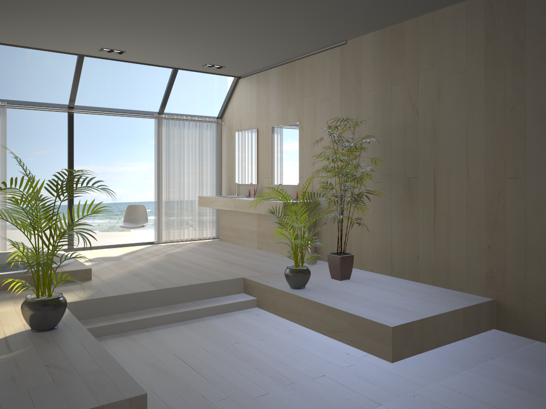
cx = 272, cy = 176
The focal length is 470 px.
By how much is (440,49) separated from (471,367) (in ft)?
9.65

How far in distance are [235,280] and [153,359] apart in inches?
65.2

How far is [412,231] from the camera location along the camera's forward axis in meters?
4.94

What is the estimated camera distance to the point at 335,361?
3.47 m

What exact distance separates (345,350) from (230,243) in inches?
167

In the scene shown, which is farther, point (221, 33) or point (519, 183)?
point (221, 33)

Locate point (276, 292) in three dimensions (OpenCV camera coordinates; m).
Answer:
(0.03, 1.14, 4.62)

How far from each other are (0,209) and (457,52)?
19.6 feet

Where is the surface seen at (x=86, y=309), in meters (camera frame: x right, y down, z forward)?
(-1.66, 1.18, 4.19)

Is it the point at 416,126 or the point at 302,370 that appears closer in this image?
the point at 302,370

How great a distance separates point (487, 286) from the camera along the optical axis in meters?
4.27

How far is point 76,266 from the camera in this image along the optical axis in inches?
202

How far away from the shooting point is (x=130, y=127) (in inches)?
682

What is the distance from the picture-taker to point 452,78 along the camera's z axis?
4555 millimetres

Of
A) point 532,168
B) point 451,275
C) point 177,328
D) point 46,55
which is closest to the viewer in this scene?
point 532,168

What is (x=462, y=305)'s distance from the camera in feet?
13.1

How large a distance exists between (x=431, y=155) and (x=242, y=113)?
3740 mm

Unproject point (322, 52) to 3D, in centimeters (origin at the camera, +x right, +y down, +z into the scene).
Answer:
(64, -160, 612)

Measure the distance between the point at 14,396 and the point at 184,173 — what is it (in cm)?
559

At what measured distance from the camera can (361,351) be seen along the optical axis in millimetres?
3672

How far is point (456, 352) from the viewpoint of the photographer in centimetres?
364

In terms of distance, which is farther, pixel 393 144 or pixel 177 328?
pixel 393 144

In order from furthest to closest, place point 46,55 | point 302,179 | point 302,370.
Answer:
1. point 46,55
2. point 302,179
3. point 302,370
